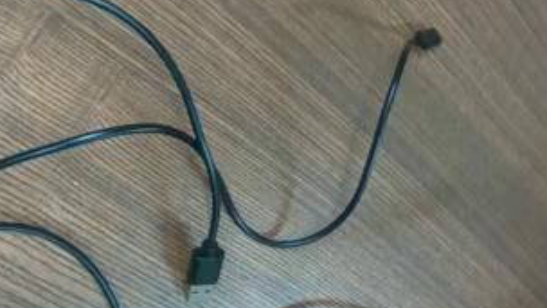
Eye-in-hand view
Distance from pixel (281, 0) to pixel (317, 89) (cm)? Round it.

5 centimetres

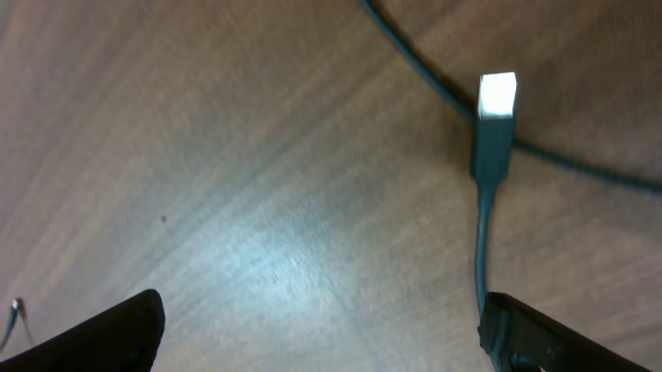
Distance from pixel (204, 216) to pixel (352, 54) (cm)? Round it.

13 centimetres

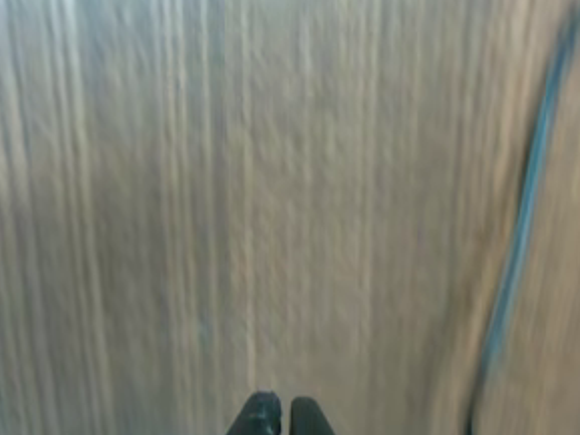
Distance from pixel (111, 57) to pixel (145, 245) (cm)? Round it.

4 centimetres

